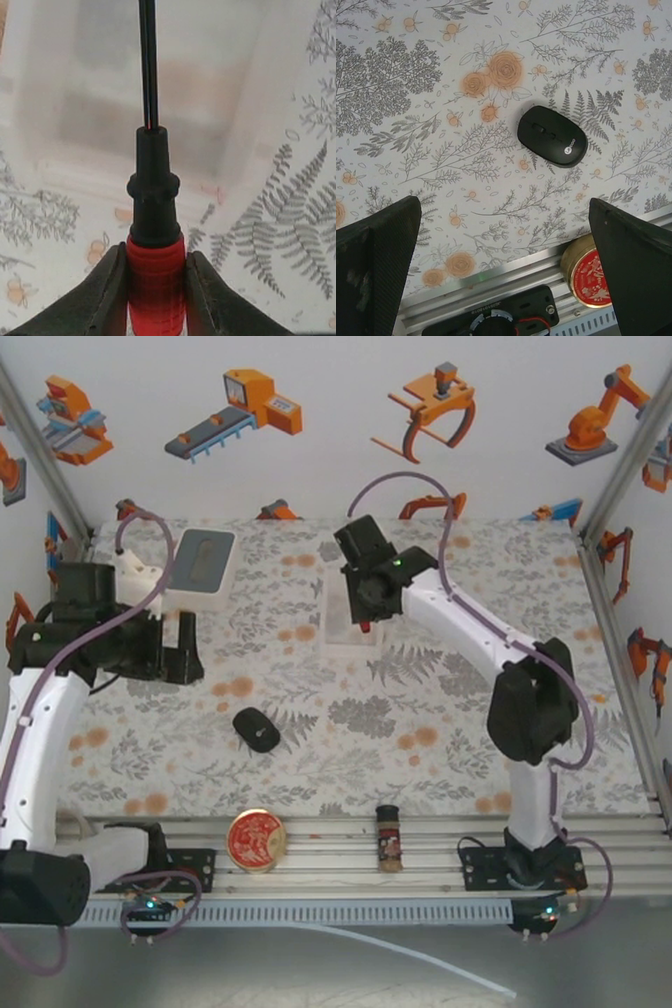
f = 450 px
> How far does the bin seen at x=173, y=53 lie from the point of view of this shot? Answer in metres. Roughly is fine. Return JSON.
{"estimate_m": 0.26}
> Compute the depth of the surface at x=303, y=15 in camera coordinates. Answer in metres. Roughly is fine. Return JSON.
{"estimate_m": 0.25}
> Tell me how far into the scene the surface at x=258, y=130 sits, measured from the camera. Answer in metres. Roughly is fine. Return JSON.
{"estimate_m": 0.27}
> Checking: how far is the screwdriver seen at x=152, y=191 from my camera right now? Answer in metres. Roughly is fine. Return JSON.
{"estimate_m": 0.12}
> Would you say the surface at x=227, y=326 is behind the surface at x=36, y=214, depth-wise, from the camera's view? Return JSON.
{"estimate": false}
